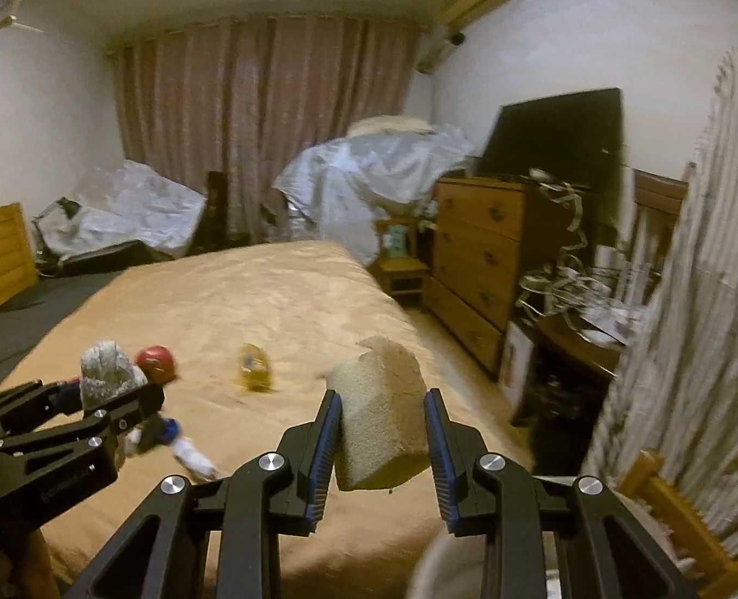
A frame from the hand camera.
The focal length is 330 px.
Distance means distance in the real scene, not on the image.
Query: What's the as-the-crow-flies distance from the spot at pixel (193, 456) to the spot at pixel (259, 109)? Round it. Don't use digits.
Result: two hundred fifty-eight centimetres
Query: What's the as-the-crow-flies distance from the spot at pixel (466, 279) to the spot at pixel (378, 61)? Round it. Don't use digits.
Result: two hundred fourteen centimetres
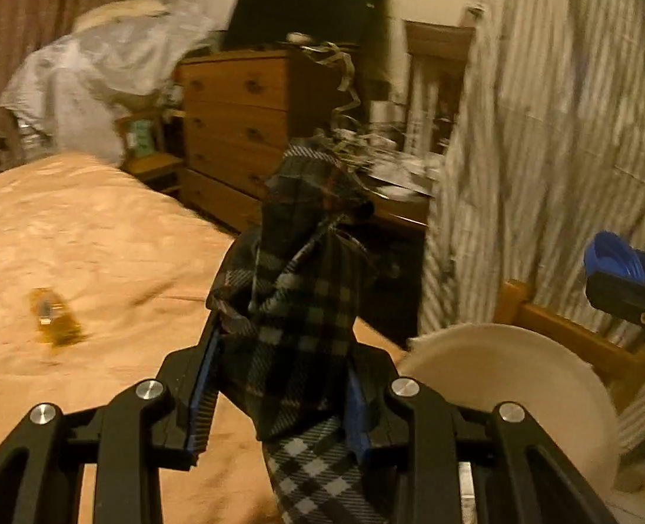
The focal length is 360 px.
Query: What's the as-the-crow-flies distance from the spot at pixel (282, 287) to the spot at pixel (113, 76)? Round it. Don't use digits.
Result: one hundred ninety-eight centimetres
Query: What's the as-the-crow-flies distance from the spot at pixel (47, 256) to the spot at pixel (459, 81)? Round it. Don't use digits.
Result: one hundred nineteen centimetres
